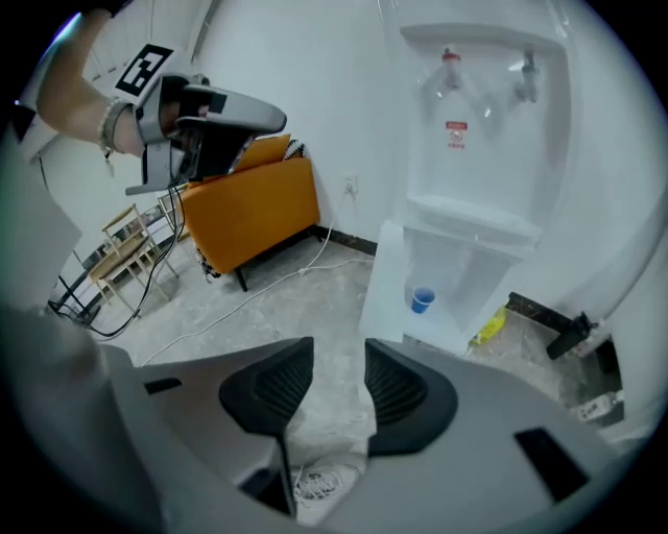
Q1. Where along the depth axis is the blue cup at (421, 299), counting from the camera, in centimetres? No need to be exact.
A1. 47

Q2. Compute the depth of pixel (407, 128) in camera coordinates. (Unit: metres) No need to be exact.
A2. 0.19

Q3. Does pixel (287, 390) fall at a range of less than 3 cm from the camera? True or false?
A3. False.

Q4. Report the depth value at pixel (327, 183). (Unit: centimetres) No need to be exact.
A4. 81

